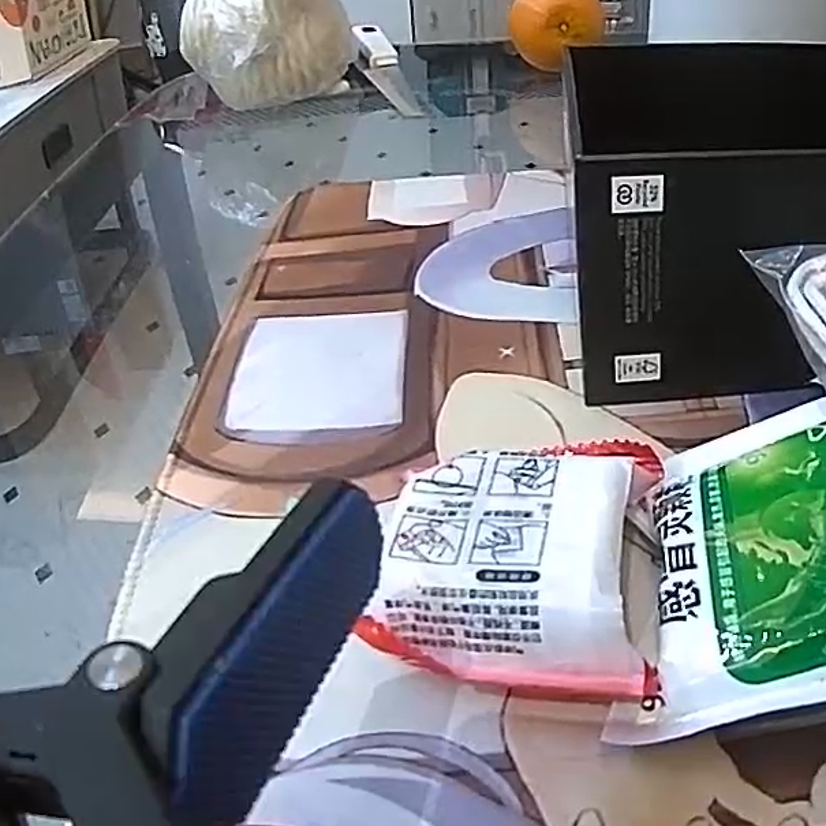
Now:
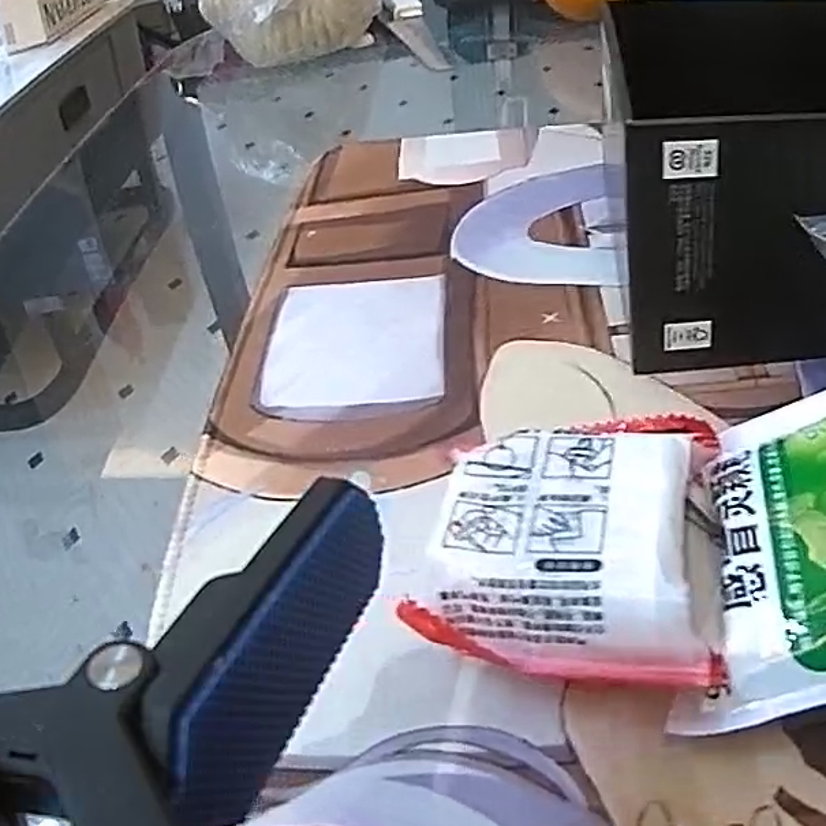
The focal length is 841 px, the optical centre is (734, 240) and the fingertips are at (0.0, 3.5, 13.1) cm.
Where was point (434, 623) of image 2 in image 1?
[379, 630]
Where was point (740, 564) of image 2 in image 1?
[677, 580]
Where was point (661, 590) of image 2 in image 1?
[596, 601]
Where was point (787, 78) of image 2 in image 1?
[735, 117]
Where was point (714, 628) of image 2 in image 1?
[651, 641]
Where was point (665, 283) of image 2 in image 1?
[614, 315]
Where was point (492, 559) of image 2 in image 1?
[435, 569]
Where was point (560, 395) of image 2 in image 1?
[512, 422]
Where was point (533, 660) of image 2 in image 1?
[473, 668]
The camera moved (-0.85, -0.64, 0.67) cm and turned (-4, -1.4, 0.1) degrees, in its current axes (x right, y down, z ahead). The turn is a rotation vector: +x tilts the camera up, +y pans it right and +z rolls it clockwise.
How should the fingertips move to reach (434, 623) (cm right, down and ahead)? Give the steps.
Match in image 1: (379, 630)
Lens distortion: too large to triangulate
Depth by eye ≈ 13.8 cm
Right of the camera ≈ -5.6 cm
Down from the camera ≈ 7.1 cm
Offset = (right, down, depth) − fingertips = (-5.6, 7.1, 13.8) − (0.0, 3.5, 13.1) = (-5.6, 3.6, 0.7) cm
Would the fingertips close on that exact spot? no
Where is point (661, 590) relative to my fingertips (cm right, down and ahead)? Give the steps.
Match in image 1: (596, 601)
Lens distortion: too large to triangulate
Depth by eye ≈ 13.9 cm
Right of the camera ≈ -1.3 cm
Down from the camera ≈ 6.2 cm
Offset = (right, down, depth) − fingertips = (-1.3, 6.2, 13.9) − (0.0, 3.5, 13.1) = (-1.3, 2.7, 0.8) cm
Would the fingertips close on that exact spot? no
